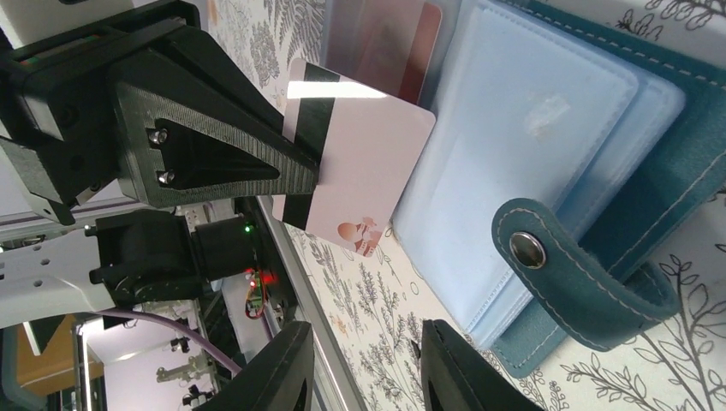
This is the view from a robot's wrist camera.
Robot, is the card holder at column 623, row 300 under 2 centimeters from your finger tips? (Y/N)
N
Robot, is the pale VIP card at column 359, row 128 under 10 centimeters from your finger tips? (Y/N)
Y
